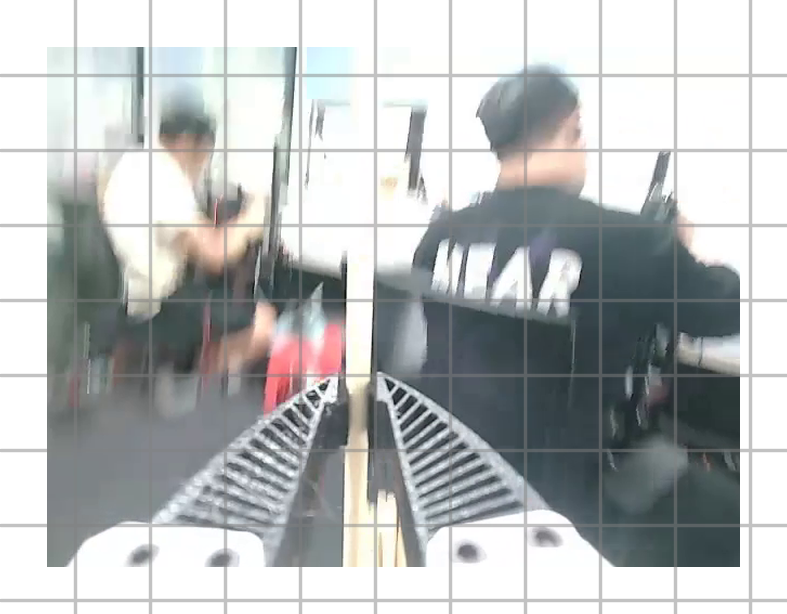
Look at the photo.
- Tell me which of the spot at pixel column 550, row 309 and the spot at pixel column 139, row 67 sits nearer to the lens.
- the spot at pixel column 550, row 309
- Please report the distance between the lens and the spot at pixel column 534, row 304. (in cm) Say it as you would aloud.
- sixty-seven centimetres
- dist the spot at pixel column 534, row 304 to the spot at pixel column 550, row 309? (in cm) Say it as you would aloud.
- two centimetres
